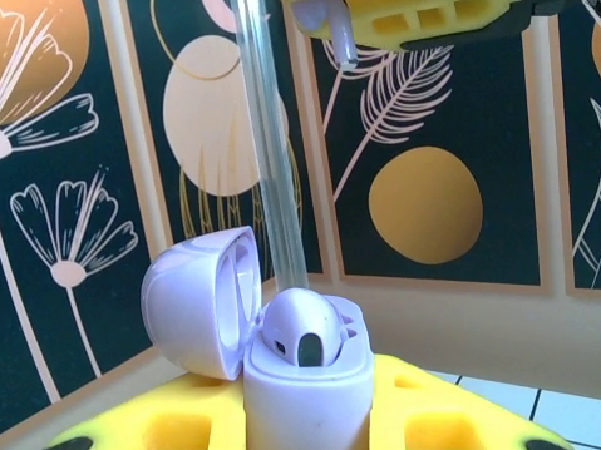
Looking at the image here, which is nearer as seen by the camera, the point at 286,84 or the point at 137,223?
the point at 137,223

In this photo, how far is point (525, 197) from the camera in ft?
2.171

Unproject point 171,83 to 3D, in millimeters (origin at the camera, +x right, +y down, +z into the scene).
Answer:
(-183, -201, 693)

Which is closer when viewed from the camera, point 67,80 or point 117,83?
point 67,80

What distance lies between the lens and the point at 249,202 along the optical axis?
0.834 meters

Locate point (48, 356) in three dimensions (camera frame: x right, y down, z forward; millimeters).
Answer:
(-280, 146, 553)

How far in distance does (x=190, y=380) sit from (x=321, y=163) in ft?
2.480

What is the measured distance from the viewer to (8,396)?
0.519 metres

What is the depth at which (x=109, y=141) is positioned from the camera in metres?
0.615

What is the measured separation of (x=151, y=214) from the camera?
66.7 cm

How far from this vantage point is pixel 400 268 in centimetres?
79.3

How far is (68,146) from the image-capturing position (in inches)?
22.43

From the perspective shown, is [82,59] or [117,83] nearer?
[82,59]

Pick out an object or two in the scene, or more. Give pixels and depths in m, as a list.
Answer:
- lid [203,301]: 0.073 m

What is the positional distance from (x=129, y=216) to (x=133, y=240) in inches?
1.23

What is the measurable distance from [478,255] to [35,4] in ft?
2.122

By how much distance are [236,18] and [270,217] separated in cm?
33.9

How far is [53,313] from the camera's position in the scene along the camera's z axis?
21.96 inches
